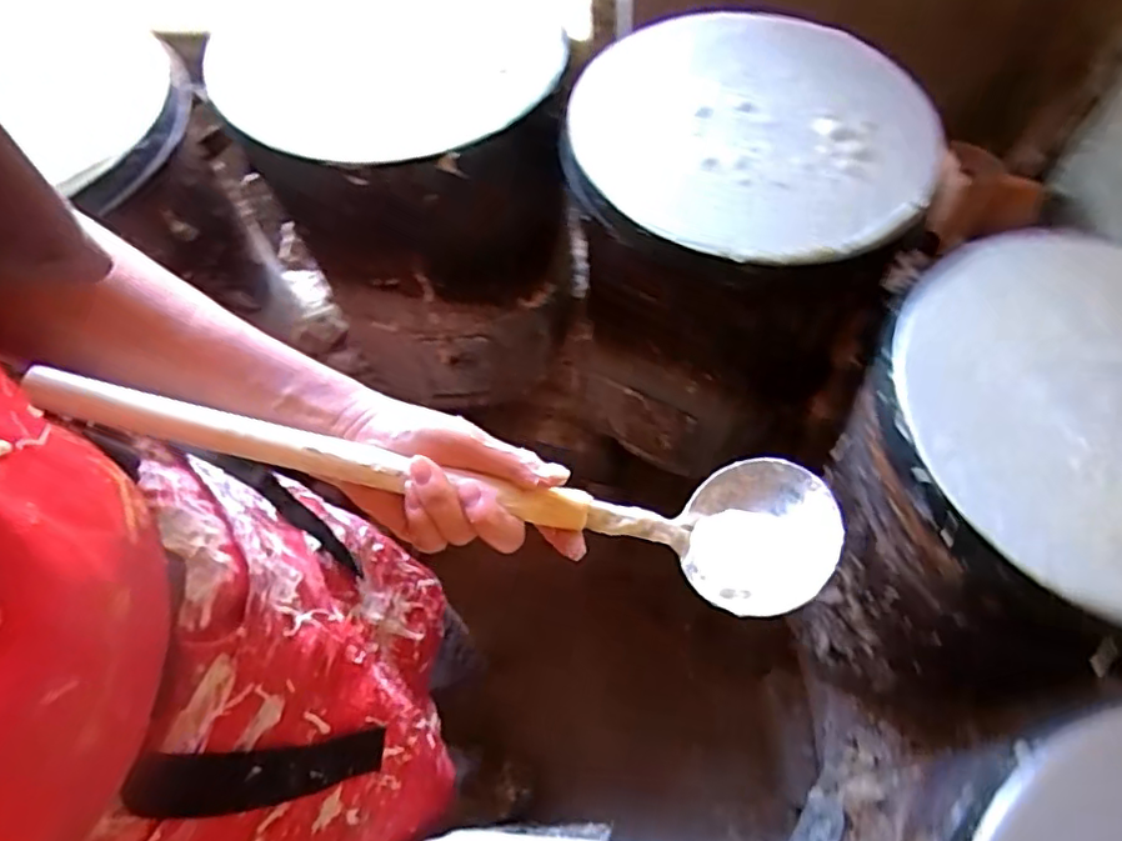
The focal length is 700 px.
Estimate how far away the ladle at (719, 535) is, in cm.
37.7
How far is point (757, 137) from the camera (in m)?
0.704
